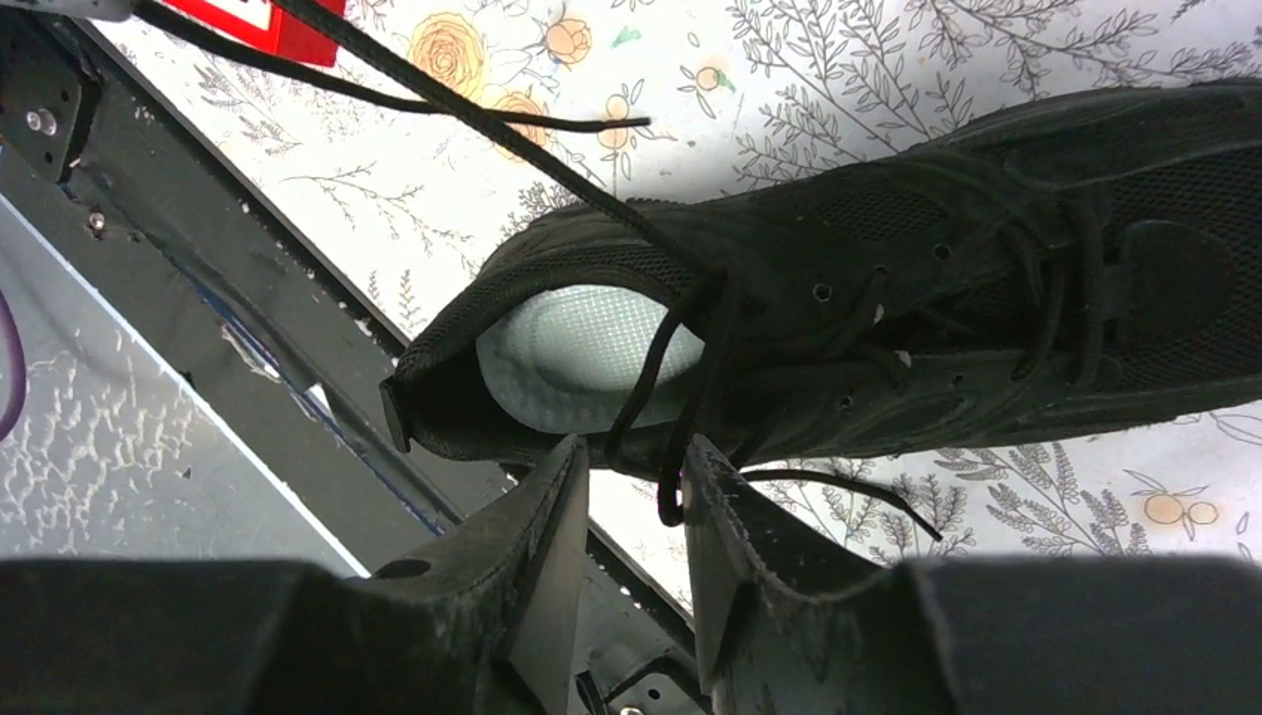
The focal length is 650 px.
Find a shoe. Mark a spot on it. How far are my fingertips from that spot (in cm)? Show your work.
Where the fingertips would meet: at (633, 444), depth ≈ 14.9 cm
Shoe: at (984, 291), depth ≈ 15.3 cm
Ahead = object depth − fingertip depth = 15.3 − 14.9 = 0.4 cm
Right of the fingertips ≈ 8.4 cm
Down from the fingertips ≈ -3.6 cm
Distance = √(ahead² + right² + down²) = √(0.4² + 8.4² + (-3.6)²) = 9.1 cm
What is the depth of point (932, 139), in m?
0.21
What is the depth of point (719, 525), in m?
0.09
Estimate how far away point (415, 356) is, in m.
0.17
